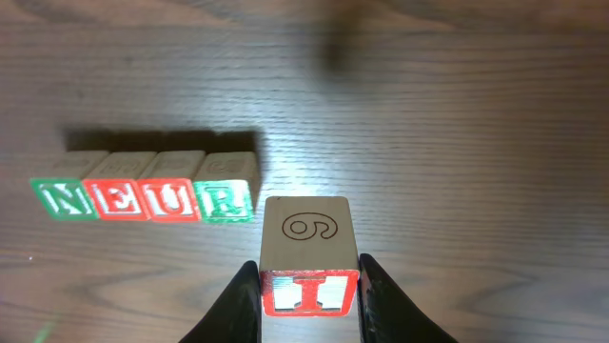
How much is the width of the red block at [167, 193] (cm)? Digits only. -> 2.8
For the log: distance between the light-wood cube at [226, 179] and the red block at [167, 193] (cm)? Digits only. -> 3.4
